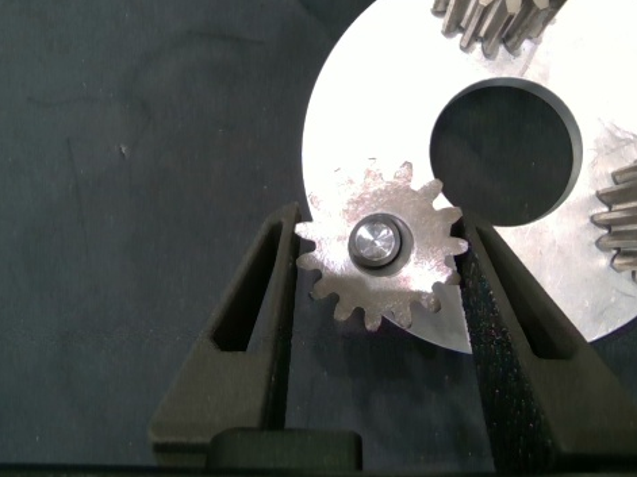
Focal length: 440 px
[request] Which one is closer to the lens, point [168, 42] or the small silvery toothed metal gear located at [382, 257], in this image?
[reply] The small silvery toothed metal gear located at [382, 257]
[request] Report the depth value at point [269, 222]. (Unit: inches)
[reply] 4 in
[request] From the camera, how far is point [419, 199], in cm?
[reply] 11 cm
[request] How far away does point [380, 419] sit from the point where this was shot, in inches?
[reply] 6 in
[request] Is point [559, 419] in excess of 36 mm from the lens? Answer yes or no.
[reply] Yes
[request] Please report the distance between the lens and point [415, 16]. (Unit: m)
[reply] 0.15 m
